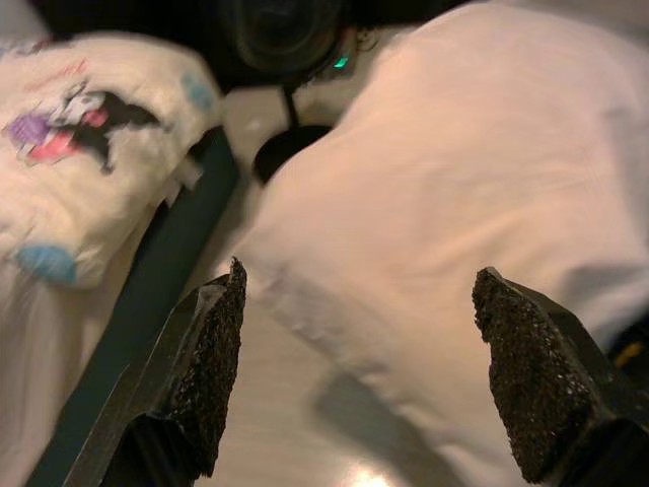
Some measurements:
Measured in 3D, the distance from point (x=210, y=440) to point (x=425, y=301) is 24 cm.
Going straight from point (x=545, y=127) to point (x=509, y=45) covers 12 cm.
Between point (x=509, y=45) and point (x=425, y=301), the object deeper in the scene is point (x=509, y=45).
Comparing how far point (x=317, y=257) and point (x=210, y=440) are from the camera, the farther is point (x=317, y=257).
